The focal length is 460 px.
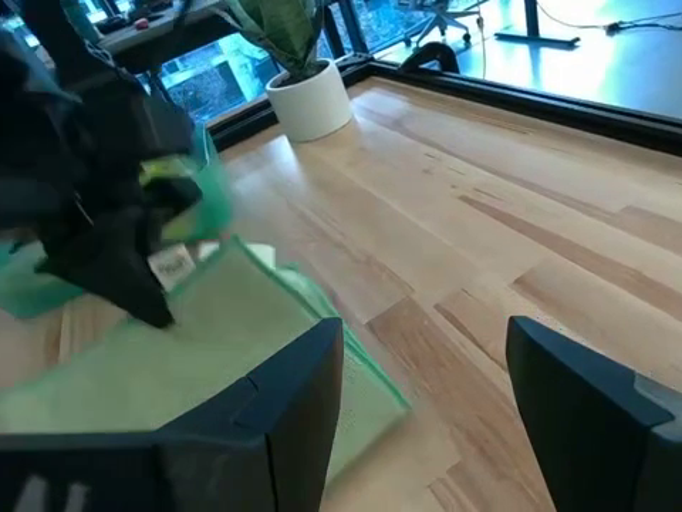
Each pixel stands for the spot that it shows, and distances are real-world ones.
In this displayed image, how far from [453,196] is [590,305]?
0.167 meters

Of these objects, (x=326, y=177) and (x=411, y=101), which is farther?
(x=411, y=101)

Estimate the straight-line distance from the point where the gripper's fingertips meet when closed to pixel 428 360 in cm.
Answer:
17.6

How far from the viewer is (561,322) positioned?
0.260 metres

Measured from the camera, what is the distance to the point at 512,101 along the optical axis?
1.623 feet

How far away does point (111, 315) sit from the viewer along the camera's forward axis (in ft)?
1.451

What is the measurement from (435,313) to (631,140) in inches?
9.42

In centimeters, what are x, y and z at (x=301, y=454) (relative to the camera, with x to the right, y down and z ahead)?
(-0.6, 3.1, 7.4)

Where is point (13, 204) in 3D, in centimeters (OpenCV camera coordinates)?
(-16.2, -2.6, 24.4)

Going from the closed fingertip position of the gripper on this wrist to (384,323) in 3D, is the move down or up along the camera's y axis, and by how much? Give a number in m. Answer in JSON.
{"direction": "down", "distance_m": 0.027}

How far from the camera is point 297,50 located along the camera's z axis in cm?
56.4

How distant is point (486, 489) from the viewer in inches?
8.10

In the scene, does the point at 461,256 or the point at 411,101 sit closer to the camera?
the point at 461,256

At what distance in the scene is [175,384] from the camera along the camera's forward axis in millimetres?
333

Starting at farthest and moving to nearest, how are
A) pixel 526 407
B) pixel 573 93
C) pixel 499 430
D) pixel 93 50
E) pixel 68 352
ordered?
pixel 573 93 > pixel 68 352 > pixel 93 50 > pixel 499 430 > pixel 526 407

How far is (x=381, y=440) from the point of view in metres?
0.246

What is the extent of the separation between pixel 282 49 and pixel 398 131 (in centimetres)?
17.1

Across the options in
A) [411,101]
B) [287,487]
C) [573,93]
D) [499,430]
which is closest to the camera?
[287,487]

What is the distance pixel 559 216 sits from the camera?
0.331 meters

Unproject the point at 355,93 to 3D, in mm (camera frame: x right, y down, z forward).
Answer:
(24, -249, 705)

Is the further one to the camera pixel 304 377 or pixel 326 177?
pixel 326 177

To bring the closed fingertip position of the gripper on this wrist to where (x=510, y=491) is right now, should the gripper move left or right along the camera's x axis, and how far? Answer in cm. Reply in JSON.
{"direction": "right", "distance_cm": 5.6}

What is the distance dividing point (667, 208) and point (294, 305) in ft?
0.872

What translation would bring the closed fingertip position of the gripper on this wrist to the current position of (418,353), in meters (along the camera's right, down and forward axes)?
(0.027, 0.041, 0.174)

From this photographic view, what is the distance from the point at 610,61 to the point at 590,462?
296.6 cm

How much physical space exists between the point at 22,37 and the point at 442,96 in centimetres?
44.9

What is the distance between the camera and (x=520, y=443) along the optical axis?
0.216 meters
